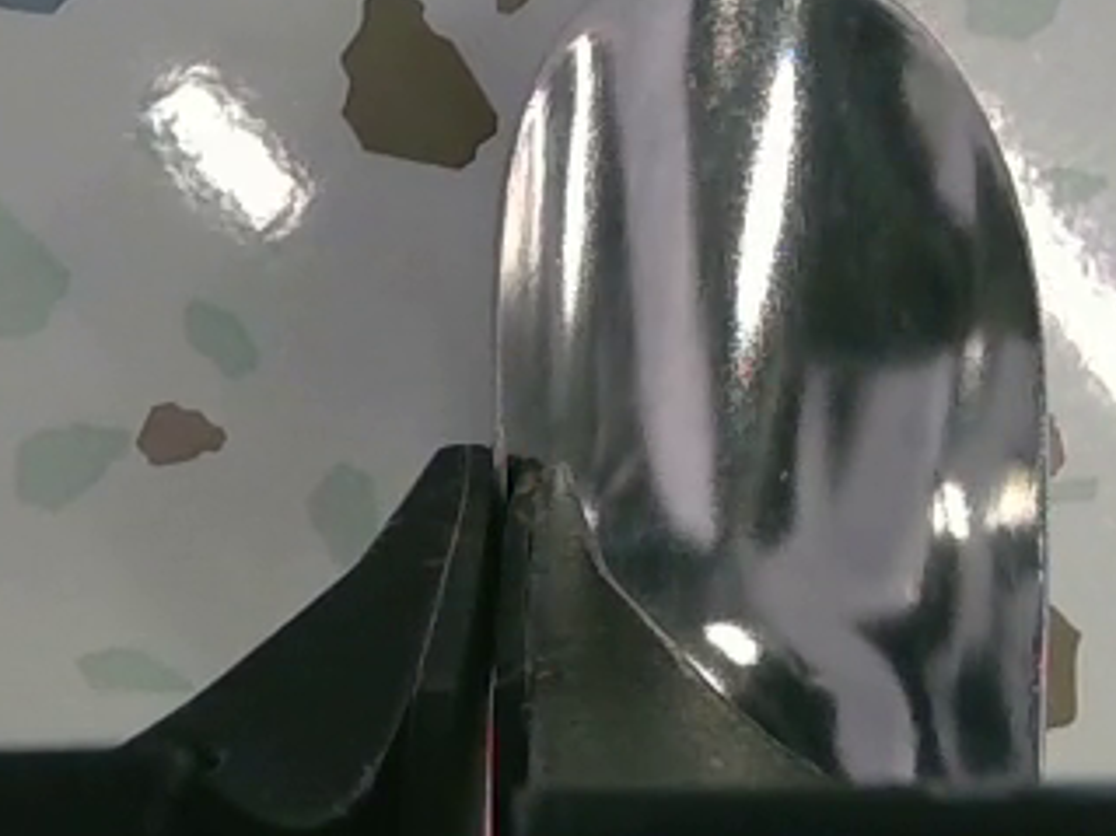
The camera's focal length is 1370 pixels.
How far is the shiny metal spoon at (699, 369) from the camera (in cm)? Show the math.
Real span: about 6.6 cm
Edge pixels: (498, 369), (1040, 369)
Span in the image = 1040 - 498 = 542 px
Depth = focal length * real span / span in the image = 1370 * 6.6 / 542 = 16.7 cm
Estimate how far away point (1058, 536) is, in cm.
18.1
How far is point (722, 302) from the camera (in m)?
0.16
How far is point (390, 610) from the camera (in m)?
0.10
